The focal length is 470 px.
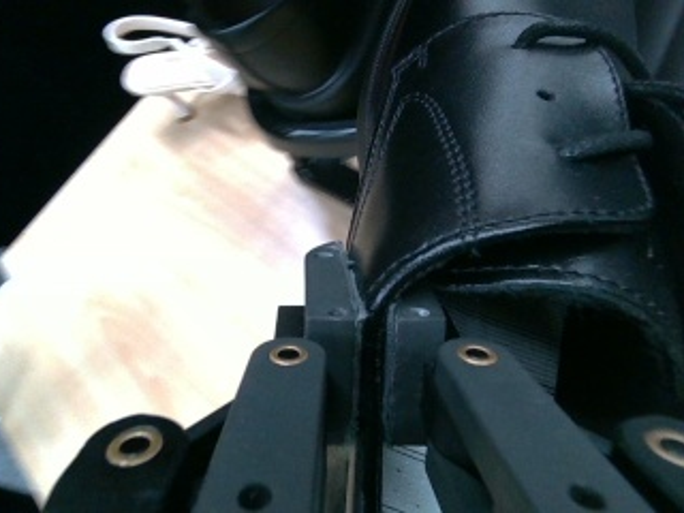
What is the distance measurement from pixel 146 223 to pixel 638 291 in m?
0.430

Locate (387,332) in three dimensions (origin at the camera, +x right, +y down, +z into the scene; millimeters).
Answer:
(8, 13, 82)

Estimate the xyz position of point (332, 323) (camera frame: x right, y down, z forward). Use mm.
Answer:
(-2, 12, 81)

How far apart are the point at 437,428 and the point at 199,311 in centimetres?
33.0

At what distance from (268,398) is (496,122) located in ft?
0.220

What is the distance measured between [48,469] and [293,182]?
1.010 feet

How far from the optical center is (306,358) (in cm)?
7.3

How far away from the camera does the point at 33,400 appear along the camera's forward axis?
15.42 inches

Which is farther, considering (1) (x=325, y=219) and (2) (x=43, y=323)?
(2) (x=43, y=323)

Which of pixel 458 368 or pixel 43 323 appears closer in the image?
pixel 458 368

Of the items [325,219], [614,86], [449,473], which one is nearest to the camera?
[449,473]

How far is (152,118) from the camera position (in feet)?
1.631

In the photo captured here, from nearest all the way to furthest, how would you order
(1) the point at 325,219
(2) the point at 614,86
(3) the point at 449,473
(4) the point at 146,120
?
(3) the point at 449,473 → (2) the point at 614,86 → (1) the point at 325,219 → (4) the point at 146,120

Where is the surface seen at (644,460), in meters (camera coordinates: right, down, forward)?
(0.035, 0.024, 0.056)

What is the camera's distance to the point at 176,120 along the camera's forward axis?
1.586ft

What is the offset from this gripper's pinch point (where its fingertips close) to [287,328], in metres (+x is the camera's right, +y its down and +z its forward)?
(-0.014, 0.008, -0.021)

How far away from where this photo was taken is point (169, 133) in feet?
1.568

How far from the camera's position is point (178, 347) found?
14.50 inches

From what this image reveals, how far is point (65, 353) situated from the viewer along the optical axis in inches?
15.79

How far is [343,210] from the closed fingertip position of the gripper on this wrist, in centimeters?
26.6

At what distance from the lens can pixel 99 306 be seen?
1.348 feet

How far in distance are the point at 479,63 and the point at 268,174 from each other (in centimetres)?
32.3

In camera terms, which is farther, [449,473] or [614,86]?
[614,86]

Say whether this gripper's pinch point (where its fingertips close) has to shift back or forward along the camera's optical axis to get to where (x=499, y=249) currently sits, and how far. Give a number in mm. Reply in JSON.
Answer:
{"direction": "back", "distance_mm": 30}

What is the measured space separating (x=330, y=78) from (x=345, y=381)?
200 millimetres

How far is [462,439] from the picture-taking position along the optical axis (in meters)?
0.065

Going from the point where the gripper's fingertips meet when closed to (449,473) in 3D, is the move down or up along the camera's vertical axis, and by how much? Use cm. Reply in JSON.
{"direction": "down", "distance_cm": 2.6}
